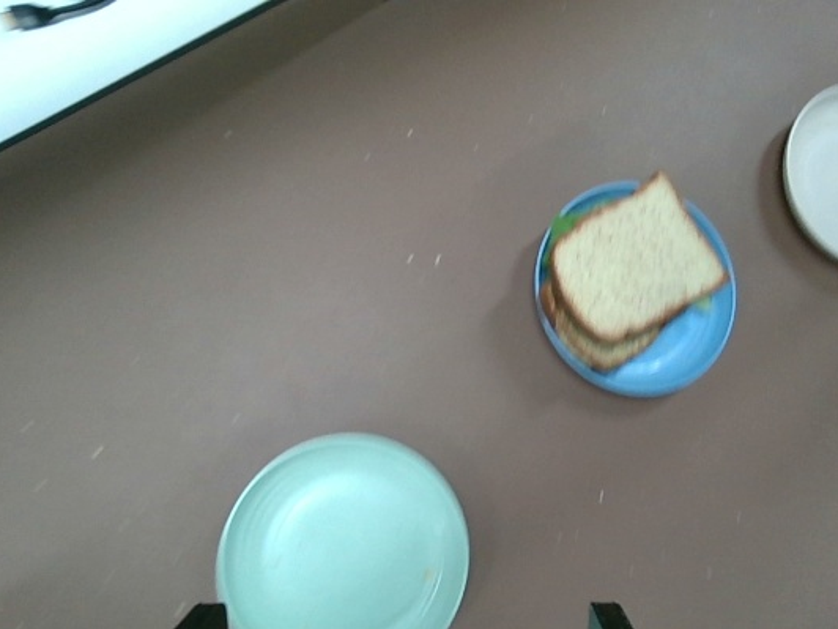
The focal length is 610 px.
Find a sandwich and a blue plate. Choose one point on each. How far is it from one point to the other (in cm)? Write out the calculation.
Sandwich: at (634, 271), depth ~ 52.8 cm
Blue plate: at (700, 358), depth ~ 57.7 cm
Offset across the image ~ 10.7 cm
Depth offset = 57.7 - 52.8 = 4.9 cm
Straight-line distance = sqrt(offset across the image**2 + depth offset**2) = sqrt(10.7**2 + 4.9**2) = 11.8 cm
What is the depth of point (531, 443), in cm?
55.5
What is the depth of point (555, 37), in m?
0.609
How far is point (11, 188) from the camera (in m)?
0.501
